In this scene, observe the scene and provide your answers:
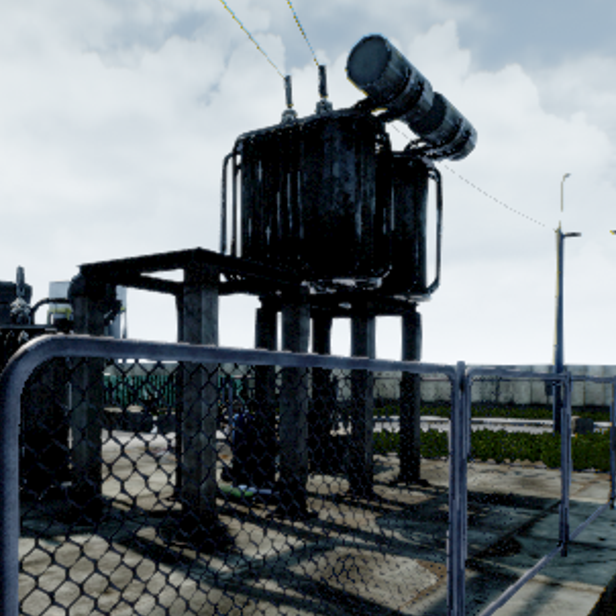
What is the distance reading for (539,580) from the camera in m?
6.71

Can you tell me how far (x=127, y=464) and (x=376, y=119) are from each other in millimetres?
9467

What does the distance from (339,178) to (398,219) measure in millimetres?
2410

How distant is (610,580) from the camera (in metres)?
6.84

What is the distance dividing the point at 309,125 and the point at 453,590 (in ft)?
28.6

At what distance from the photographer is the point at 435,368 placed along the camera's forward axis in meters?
4.32

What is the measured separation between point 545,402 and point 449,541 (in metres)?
47.5

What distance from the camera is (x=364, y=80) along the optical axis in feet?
36.5

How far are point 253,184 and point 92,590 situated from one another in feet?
25.3

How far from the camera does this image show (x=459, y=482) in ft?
15.4

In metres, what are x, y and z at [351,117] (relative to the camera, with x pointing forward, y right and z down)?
(11.67, 0.69, -3.16)

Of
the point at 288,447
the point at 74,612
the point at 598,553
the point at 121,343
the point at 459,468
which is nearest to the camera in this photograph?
the point at 121,343

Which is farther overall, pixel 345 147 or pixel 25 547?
pixel 345 147

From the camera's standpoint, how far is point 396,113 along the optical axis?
472 inches

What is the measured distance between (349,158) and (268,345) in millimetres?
3749

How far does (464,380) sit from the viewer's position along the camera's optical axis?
4776 millimetres

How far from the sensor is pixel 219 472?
46.3ft

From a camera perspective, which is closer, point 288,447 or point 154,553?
point 154,553

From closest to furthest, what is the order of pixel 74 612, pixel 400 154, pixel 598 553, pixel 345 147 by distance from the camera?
pixel 74 612 < pixel 598 553 < pixel 345 147 < pixel 400 154

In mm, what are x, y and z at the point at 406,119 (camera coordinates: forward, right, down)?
(12324, 1703, -3279)

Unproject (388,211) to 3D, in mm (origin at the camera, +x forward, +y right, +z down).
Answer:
(11544, 1321, -1582)

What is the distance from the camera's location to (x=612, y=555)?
7811mm
